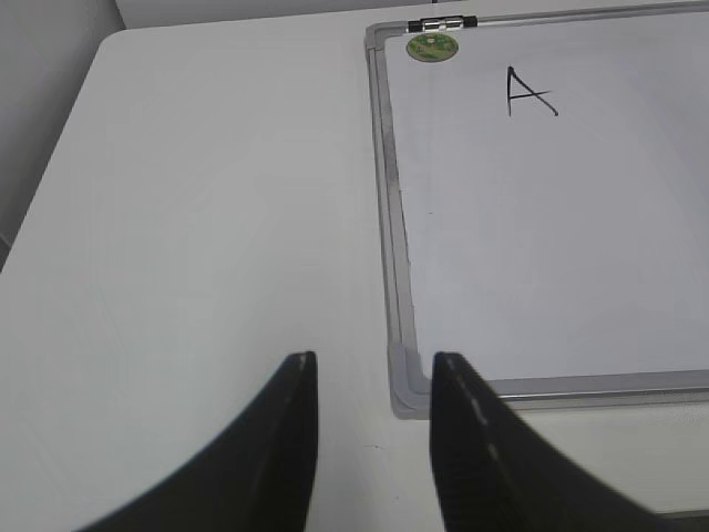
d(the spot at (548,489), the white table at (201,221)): 422 mm.
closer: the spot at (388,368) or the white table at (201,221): The spot at (388,368).
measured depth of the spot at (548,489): 70 mm.
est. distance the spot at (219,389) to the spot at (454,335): 162 mm.
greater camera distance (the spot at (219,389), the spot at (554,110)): The spot at (554,110).
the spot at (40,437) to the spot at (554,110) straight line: 487 mm.
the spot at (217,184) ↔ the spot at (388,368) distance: 232 mm.
